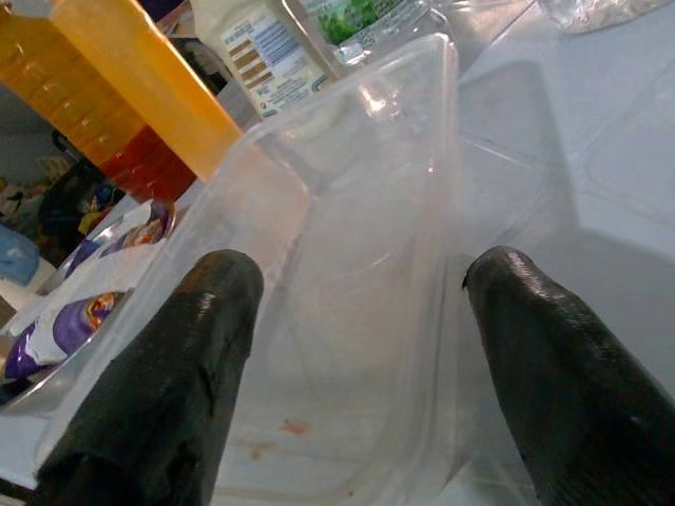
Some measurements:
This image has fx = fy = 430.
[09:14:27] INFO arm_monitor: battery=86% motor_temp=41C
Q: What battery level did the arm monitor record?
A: The arm monitor recorded a battery level of 86%.
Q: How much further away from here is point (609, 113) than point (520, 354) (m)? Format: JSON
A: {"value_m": 0.067}
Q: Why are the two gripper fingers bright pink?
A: They aren't pink; they're black.
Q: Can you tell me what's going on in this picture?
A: Two dark gripper fingers straddle the side of an empty clear plastic container on a pale surface, with bottles and purple-and-white packets nearby.
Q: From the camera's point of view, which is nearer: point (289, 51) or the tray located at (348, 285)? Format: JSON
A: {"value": "tray located at (348, 285)"}
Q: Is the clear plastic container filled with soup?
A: No, it looks empty.
